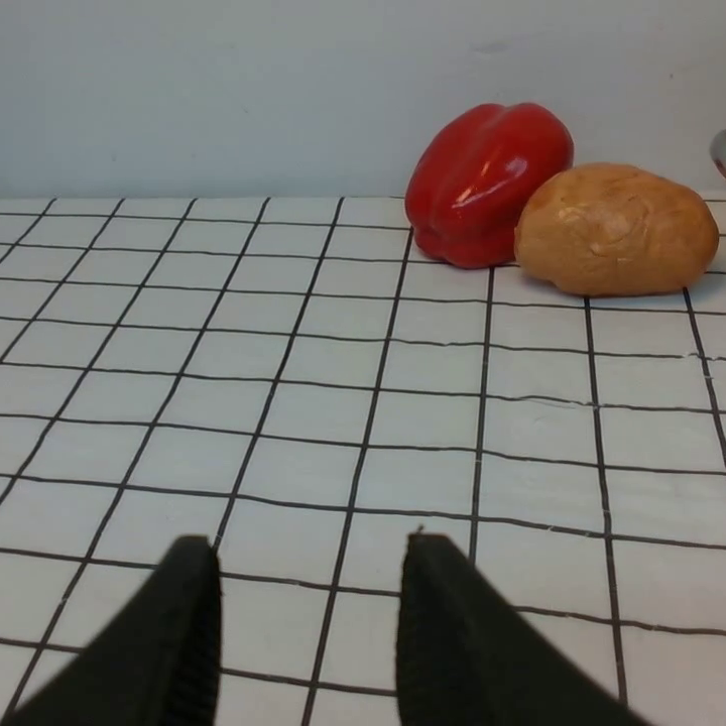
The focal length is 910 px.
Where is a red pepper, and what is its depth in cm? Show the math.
Position in the image: (504, 147)
Edge pixels: (436, 258), (531, 103)
Apparent span = √((531 − 436)² + (258 − 103)²) = 182 px
True span ≈ 9.3 cm
Distance from the camera = focal length × true span ÷ apparent span = 910 × 9.3 ÷ 182 = 46.5 cm
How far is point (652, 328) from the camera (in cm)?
43.4
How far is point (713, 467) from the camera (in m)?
0.35
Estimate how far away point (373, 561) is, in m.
0.32
